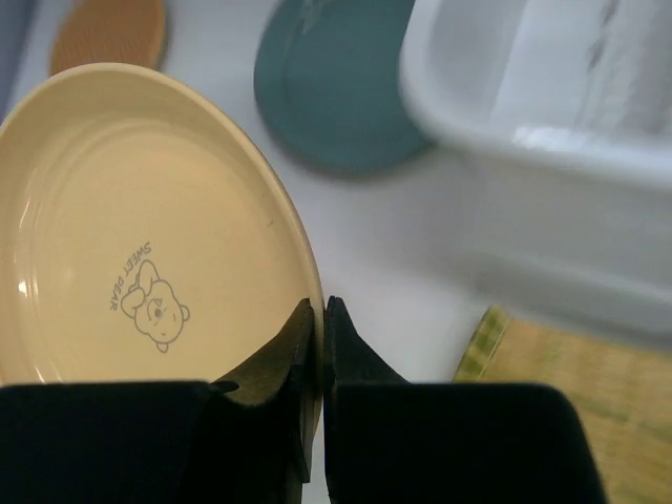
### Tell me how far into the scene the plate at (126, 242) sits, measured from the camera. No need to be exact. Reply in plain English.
Depth: 19 centimetres.

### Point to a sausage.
This photo doesn't show any sausage.

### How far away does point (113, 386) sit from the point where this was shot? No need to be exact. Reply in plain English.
That's 3 centimetres.

